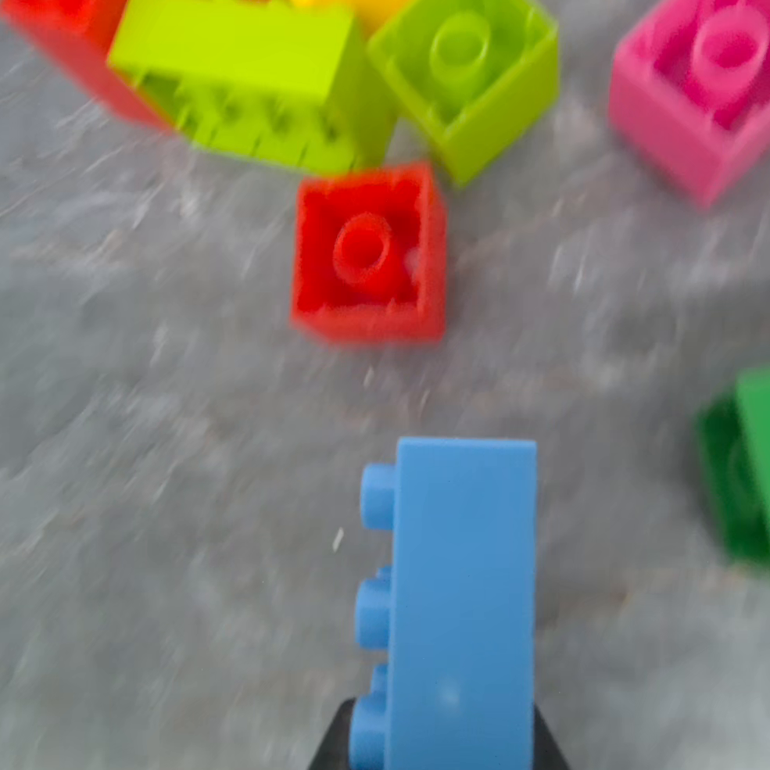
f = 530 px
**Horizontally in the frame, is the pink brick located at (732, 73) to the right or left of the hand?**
Right.

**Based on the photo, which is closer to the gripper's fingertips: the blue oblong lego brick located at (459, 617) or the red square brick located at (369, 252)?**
The blue oblong lego brick.

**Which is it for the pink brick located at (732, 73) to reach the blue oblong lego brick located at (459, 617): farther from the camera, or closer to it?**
Closer.

